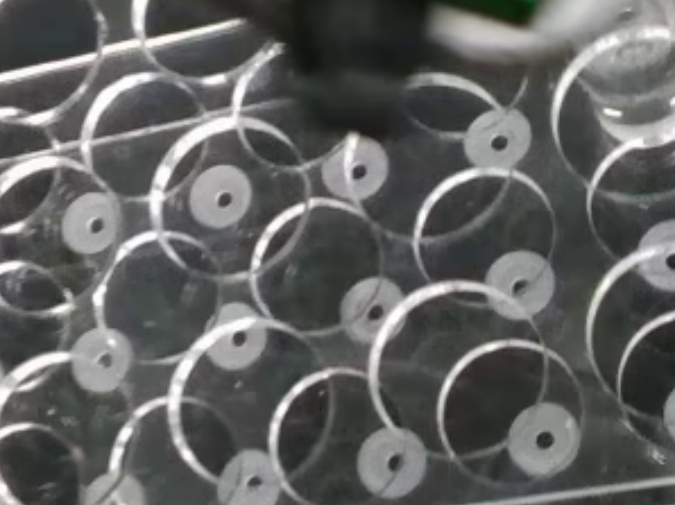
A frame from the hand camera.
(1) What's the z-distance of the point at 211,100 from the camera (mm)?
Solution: 236 millimeters
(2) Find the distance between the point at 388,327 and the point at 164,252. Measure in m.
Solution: 0.041 meters
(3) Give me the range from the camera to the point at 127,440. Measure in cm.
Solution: 23.0 centimeters
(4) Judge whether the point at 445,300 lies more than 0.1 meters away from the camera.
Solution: Yep
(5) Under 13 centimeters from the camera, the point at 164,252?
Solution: Nope
